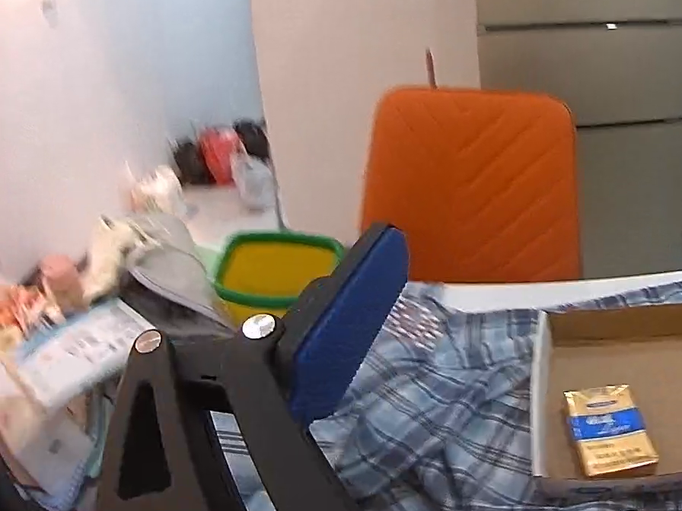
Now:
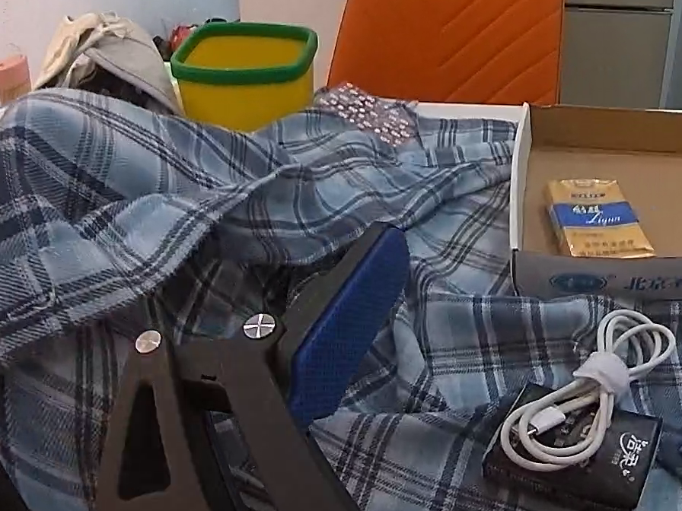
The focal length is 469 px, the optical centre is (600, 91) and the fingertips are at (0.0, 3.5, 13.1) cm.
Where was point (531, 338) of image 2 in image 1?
out of view
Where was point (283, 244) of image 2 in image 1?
[354, 483]
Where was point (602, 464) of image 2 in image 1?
out of view
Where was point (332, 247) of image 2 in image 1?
[392, 476]
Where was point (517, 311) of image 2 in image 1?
out of view
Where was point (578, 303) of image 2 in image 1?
[591, 510]
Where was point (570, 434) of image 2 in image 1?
out of view
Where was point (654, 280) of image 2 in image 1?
[655, 485]
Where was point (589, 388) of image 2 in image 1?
out of view
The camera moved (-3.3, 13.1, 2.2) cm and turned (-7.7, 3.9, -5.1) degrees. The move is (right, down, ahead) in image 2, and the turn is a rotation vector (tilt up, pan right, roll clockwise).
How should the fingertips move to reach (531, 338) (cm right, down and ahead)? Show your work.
Same point in image 1: out of view, so can't triangulate
Estimated depth ≈ 21.4 cm
Right of the camera ≈ -3.5 cm
Down from the camera ≈ 12.6 cm
From the fingertips = (right, down, depth) - fingertips = (-3.5, 12.6, 21.4) - (0.0, 3.5, 13.1) = (-3.5, 9.1, 8.3) cm
Between the fingers? no
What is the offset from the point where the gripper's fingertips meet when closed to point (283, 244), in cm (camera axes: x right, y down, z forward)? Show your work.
Same point in image 1: (354, 483)
Lens distortion: too large to triangulate
Estimated depth ≈ 18.1 cm
Right of the camera ≈ -15.5 cm
Down from the camera ≈ 7.5 cm
From the fingertips = (right, down, depth) - fingertips = (-15.5, 7.5, 18.1) - (0.0, 3.5, 13.1) = (-15.5, 4.0, 5.0) cm
Between the fingers? no
